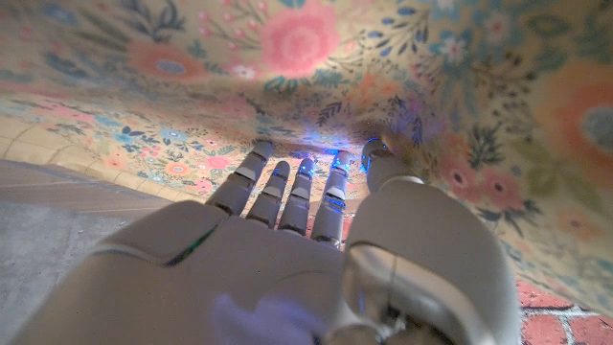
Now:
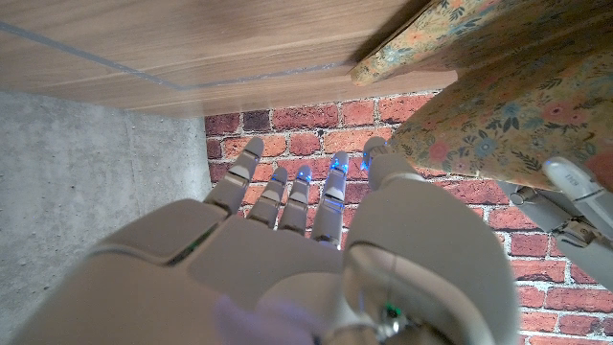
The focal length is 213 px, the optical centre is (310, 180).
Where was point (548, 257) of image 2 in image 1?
out of view
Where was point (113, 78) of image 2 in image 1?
[59, 185]
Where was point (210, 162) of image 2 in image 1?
hidden
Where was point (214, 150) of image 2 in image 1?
hidden
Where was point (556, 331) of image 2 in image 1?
out of view
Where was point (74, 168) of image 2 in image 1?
out of view
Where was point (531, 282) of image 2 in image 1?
out of view
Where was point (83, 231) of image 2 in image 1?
out of view
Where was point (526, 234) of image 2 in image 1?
out of view
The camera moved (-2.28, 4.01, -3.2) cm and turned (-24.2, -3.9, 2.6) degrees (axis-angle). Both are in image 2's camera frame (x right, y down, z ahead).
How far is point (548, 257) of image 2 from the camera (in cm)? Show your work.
In image 1: out of view, so can't triangulate
Depth by eye ≈ 54.3 cm
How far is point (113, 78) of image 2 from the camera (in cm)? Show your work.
In image 1: (59, 185)
Lens distortion: small, but non-square pixels can throw off triangulation
Depth by eye ≈ 31.7 cm
